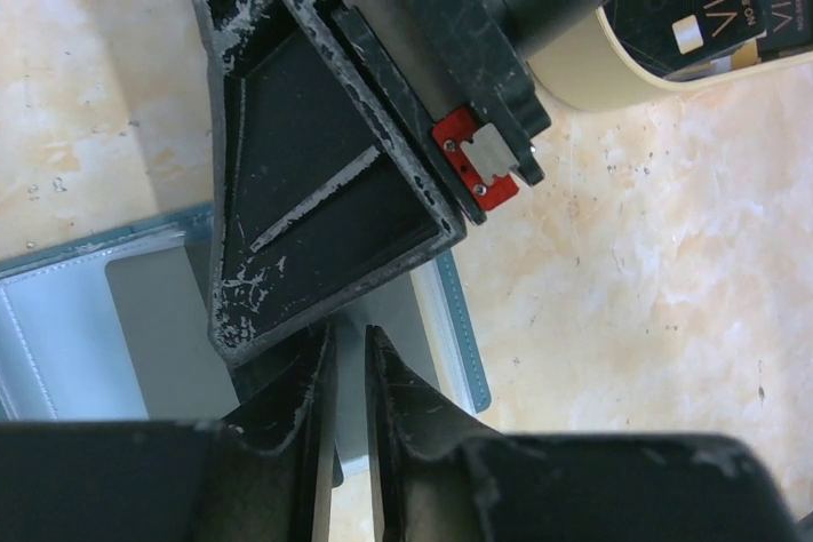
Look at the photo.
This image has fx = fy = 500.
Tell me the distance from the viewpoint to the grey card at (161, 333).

around 146 mm

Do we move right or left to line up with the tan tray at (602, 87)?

right

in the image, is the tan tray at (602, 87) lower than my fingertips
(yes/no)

no

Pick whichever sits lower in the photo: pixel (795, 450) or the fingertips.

pixel (795, 450)

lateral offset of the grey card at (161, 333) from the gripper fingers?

left 56 mm

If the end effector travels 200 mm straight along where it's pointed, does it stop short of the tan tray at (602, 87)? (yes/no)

no

